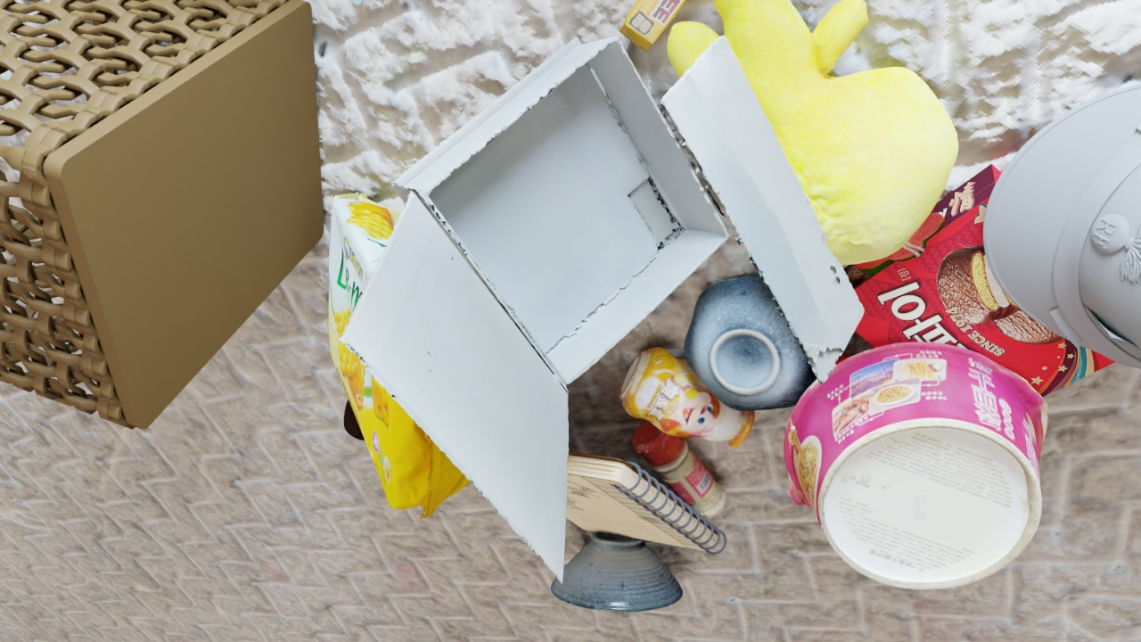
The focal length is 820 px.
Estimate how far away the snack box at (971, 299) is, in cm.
56.0
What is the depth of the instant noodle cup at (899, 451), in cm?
57.0
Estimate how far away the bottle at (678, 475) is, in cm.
75.1
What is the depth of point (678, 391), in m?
0.649
